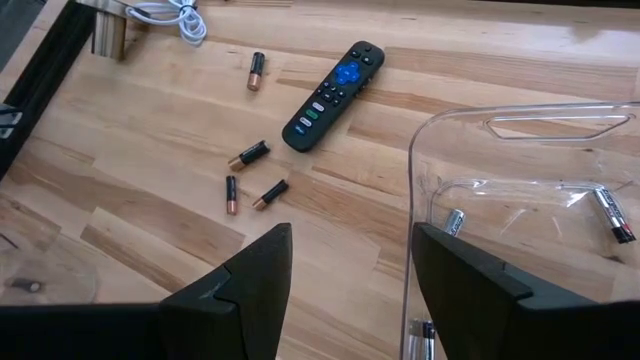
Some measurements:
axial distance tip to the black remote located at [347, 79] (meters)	0.26
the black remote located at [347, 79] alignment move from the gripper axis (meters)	right 0.01, up 0.04
